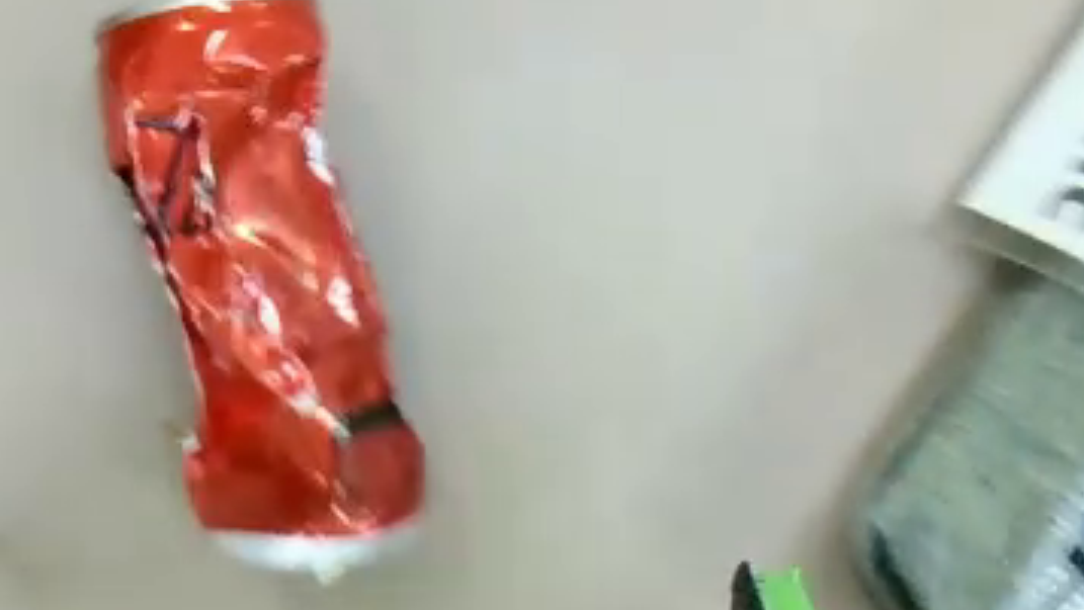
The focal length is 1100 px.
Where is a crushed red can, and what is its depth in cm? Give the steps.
Position in the image: (259, 286)
Endpoints: (173, 306), (365, 260)
Size in the image = √((365 - 173)² + (306 - 260)²) = 197 px
Physical size ≈ 4.3 cm
Distance from the camera = focal length × physical size / size in the image = 1100 × 4.3 / 197 = 24.0 cm
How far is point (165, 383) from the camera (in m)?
0.27
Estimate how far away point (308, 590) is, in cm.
28.1
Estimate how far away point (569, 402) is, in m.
0.28
